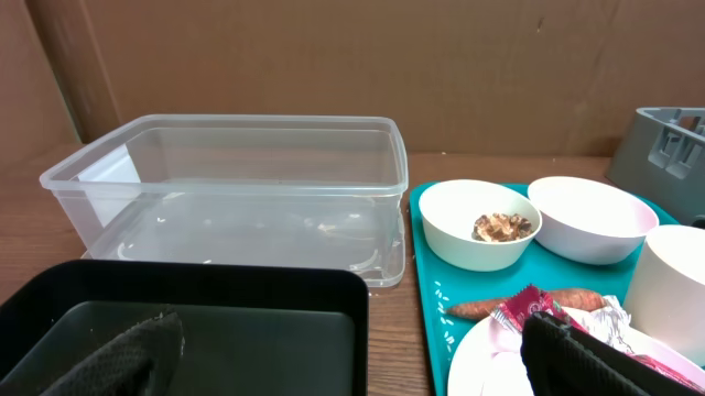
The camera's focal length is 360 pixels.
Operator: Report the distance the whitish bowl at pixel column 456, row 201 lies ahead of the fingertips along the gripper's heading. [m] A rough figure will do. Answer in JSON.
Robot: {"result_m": 0.29}
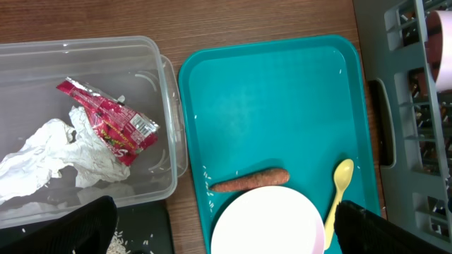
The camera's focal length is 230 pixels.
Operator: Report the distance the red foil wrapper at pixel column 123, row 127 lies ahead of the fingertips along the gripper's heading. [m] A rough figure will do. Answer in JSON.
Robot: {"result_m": 0.22}
